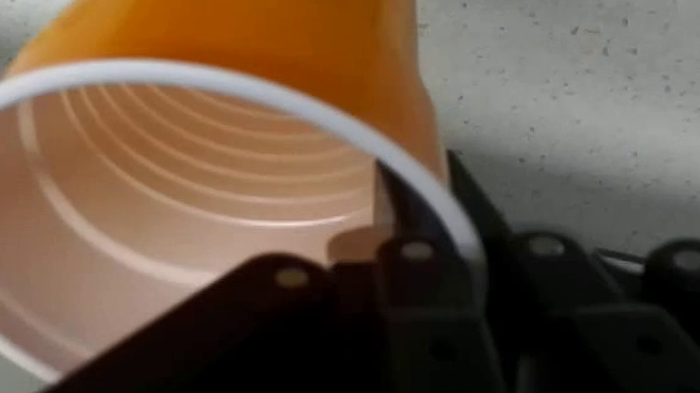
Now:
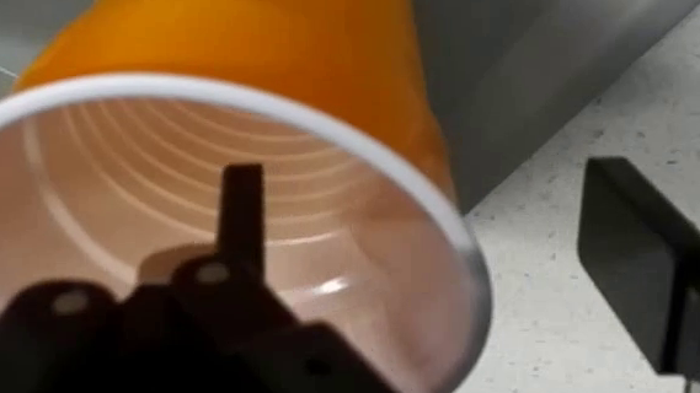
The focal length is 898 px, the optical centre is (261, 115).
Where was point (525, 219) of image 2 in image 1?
out of view
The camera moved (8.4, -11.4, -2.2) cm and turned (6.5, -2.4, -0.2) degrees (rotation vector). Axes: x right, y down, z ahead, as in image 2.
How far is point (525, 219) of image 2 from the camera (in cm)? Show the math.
Match in image 1: out of view, so can't triangulate
Depth by eye ≈ 29.1 cm
